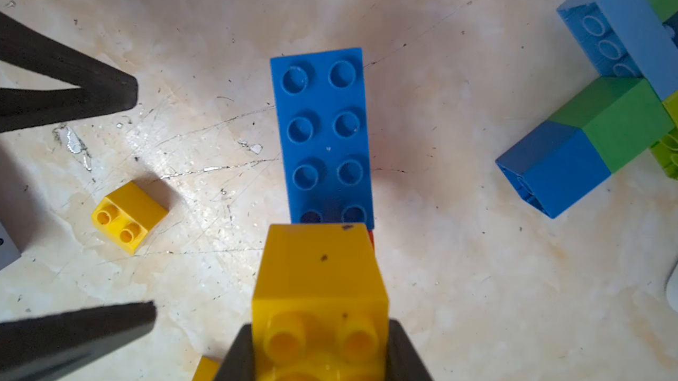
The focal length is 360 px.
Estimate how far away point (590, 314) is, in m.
0.245
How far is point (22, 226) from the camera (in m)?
0.242
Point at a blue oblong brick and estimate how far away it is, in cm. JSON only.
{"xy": [321, 133], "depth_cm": 12.7}
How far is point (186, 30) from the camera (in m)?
0.216
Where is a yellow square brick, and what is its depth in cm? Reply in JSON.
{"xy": [319, 270], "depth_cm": 9.0}
